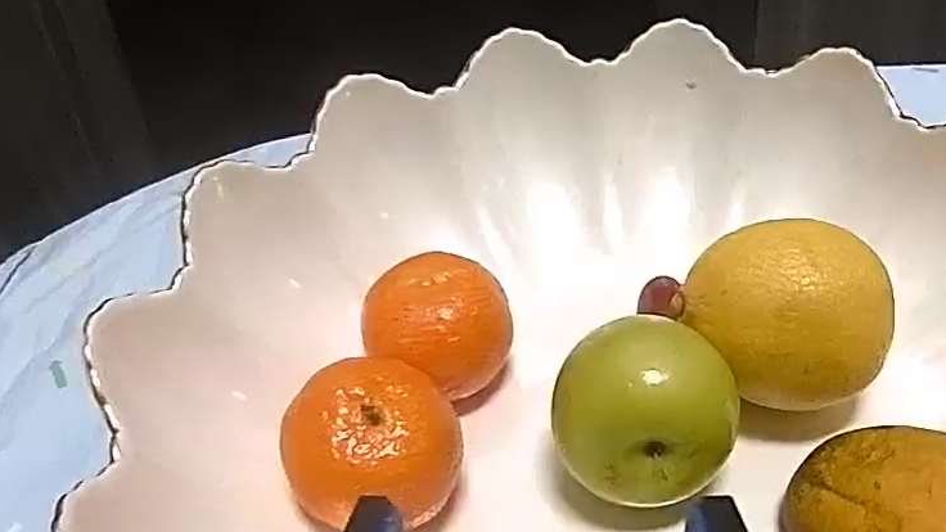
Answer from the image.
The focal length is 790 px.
Operator: To drag a selection box from the center of the green apple to the center of the lemon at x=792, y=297 in top-origin pixel coordinates, would the y displacement be positive or negative?
A) negative
B) positive
Robot: A
Operator: After flipping this image so top swaps with bottom, is the lemon on the left or right?
A) right
B) left
Robot: A
Operator: Is a leftward move in the image the correct choice for getting from the green apple to the lemon?
A) no
B) yes
Robot: A
